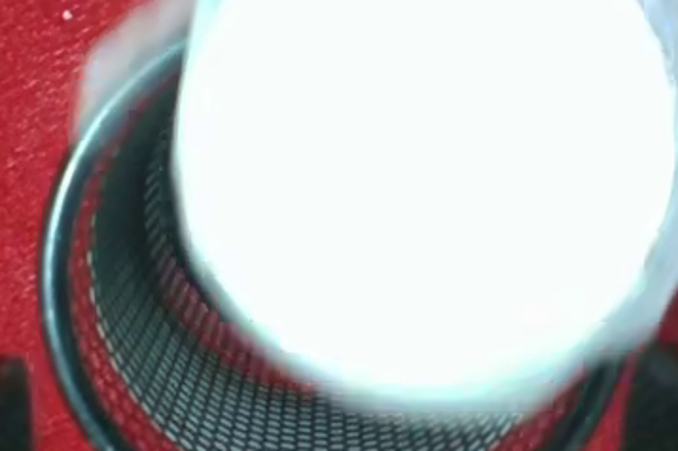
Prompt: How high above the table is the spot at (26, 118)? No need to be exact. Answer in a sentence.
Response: It's 0 in up.

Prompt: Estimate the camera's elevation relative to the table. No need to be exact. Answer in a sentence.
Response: The camera is at 10 in.

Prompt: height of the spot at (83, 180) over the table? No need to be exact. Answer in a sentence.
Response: Its height is 4 in.

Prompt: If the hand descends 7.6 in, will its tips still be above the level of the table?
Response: No.

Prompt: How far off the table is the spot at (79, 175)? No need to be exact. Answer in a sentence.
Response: Its height is 4 in.

